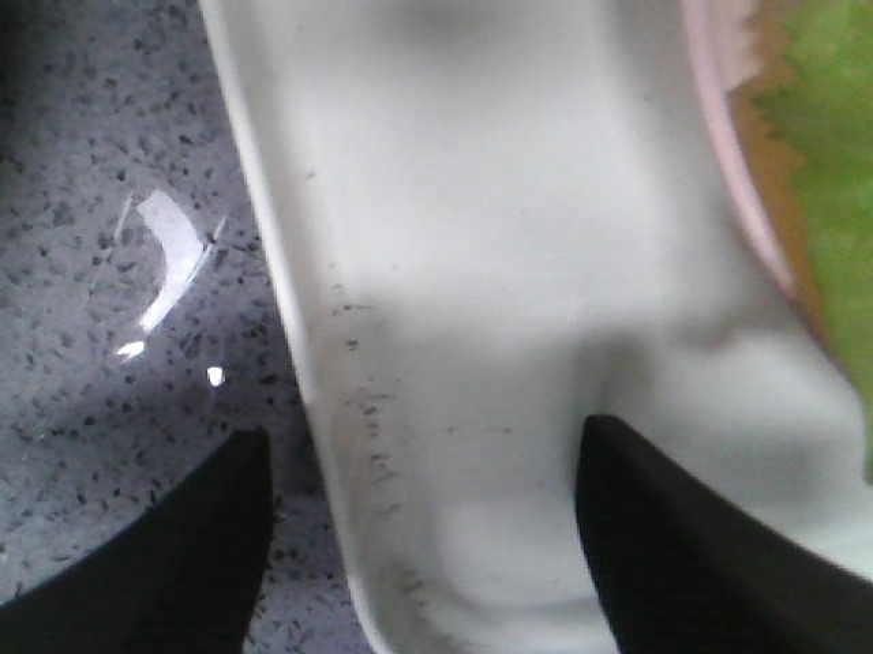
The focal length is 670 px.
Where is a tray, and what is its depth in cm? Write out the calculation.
Position in the image: (450, 245)
Opposite edges: (293, 356), (743, 241)
Size in pixels = √((743 - 293)² + (356 - 241)²) = 464 px
Real size ≈ 8.4 cm
Depth = focal length × real size / size in pixels = 670 × 8.4 / 464 = 12.1 cm
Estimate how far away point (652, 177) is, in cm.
12.2
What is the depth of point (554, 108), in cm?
12.2
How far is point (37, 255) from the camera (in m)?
0.131
